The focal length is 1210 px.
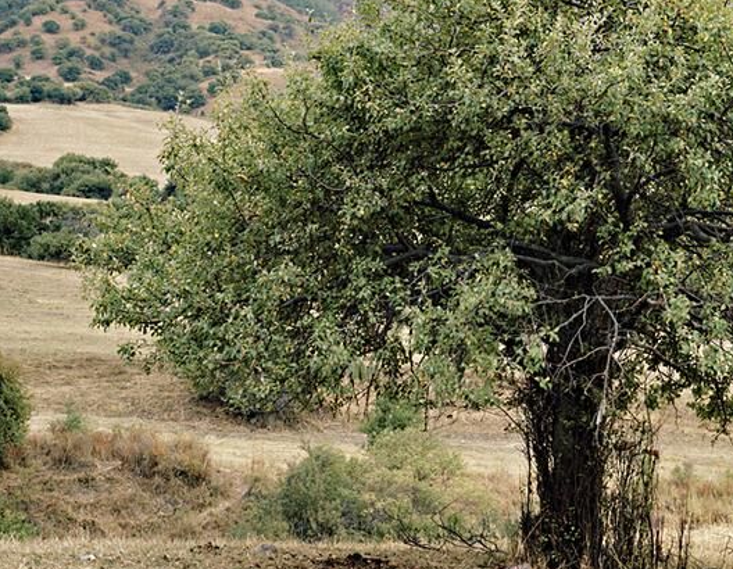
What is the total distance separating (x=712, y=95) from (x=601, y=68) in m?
1.23

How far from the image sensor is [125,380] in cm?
4291

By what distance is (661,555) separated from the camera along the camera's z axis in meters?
15.1

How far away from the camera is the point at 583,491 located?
14837 mm

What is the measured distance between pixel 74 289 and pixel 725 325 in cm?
5041

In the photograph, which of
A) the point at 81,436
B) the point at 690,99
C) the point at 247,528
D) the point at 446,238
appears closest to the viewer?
the point at 690,99

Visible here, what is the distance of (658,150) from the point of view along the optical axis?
12484 millimetres

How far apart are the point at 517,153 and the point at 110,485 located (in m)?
21.1

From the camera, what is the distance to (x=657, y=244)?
12.3 meters

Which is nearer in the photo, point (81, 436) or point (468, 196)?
point (468, 196)

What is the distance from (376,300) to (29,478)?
817 inches

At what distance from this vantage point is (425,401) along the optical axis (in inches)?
534

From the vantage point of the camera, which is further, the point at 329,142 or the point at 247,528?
the point at 247,528

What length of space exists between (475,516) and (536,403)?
13219 millimetres

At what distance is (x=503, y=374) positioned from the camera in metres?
13.6

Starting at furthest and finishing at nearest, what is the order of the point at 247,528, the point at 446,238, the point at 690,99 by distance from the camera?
the point at 247,528
the point at 446,238
the point at 690,99

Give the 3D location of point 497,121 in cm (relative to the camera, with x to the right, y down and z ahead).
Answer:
(146, -182, 1334)

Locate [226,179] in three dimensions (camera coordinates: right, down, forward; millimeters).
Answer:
(-1623, -1245, 14539)

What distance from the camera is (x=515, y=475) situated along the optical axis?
112 ft

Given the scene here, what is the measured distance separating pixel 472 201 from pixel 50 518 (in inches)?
743

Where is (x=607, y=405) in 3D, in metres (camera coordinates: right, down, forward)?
(2.82, 1.42, 14.01)

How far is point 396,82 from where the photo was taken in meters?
13.3

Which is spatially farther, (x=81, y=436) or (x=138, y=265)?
(x=81, y=436)
